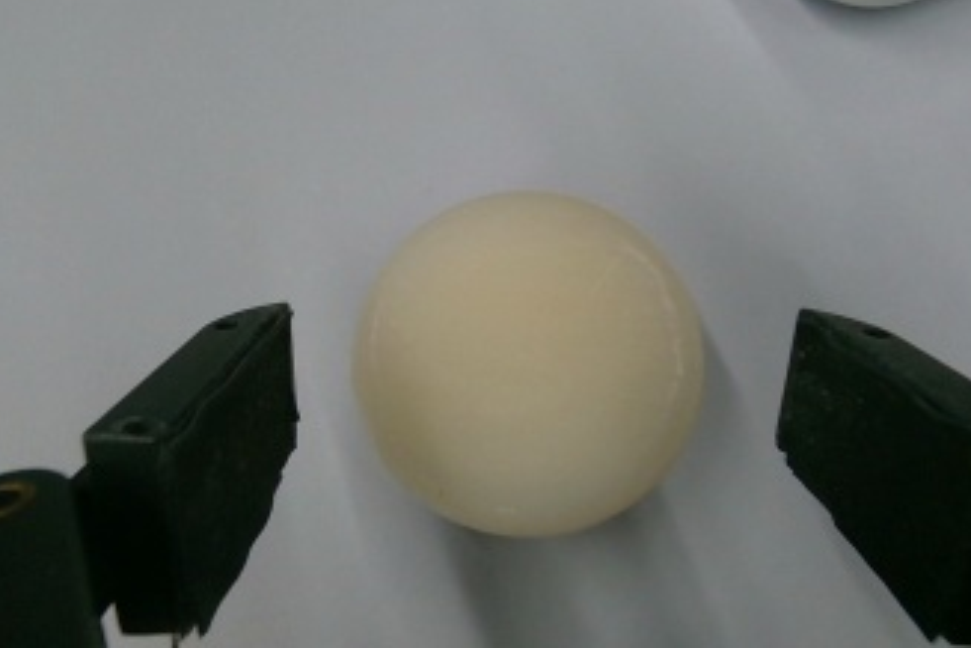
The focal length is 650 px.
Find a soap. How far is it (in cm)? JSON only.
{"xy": [530, 364], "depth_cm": 11.2}
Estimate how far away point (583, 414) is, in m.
0.11
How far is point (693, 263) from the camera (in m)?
0.16
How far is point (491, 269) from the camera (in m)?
0.12
